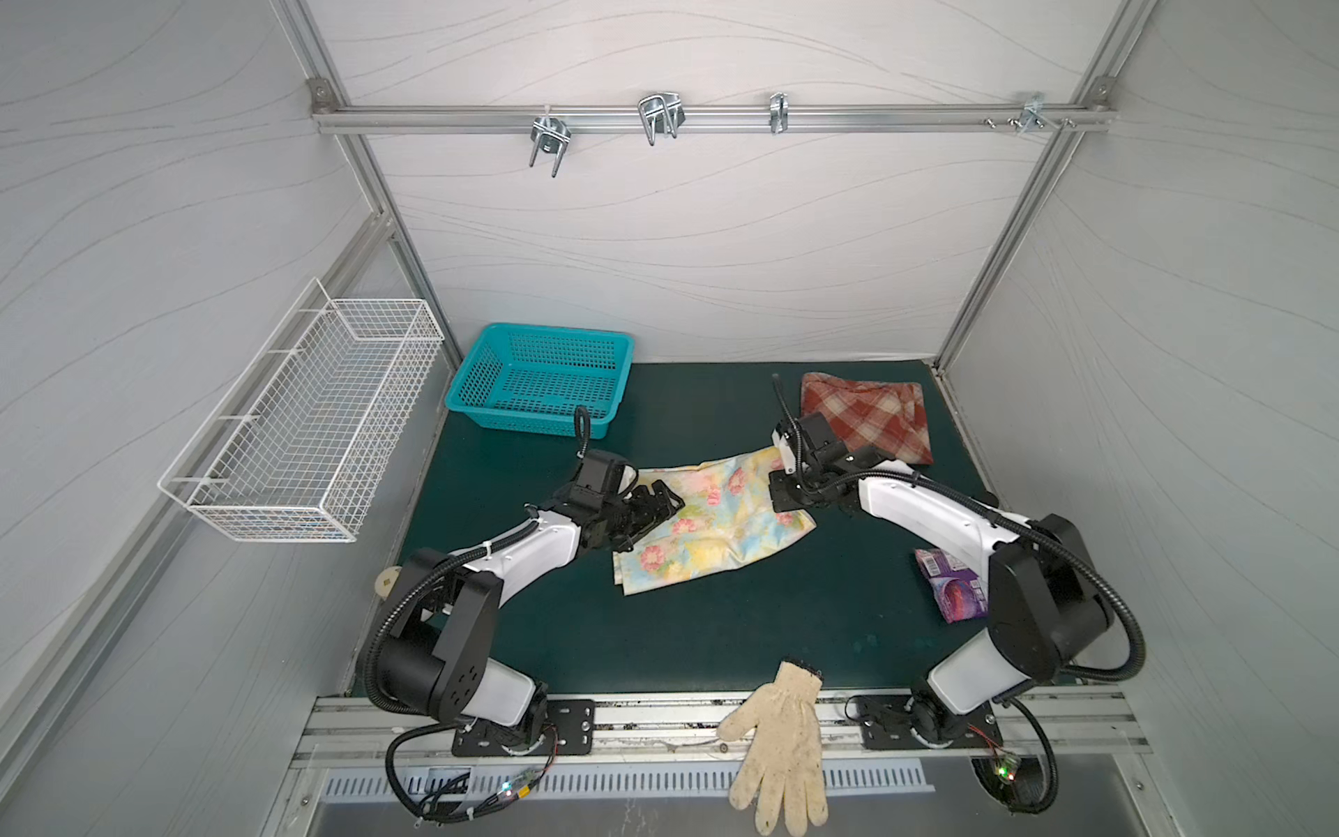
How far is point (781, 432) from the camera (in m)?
0.74
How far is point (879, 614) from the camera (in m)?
0.87
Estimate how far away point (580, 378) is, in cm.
120.6
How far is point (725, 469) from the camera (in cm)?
99.2
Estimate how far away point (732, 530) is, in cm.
93.5
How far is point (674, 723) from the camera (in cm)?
76.6
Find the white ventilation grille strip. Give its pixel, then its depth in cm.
(840, 775), 72.0 cm
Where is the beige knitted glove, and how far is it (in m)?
(782, 766), 0.719 m
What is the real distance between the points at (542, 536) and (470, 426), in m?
0.60
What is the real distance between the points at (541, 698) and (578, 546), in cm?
21.2
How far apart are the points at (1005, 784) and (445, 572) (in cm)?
83.5
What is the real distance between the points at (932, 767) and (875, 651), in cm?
16.2
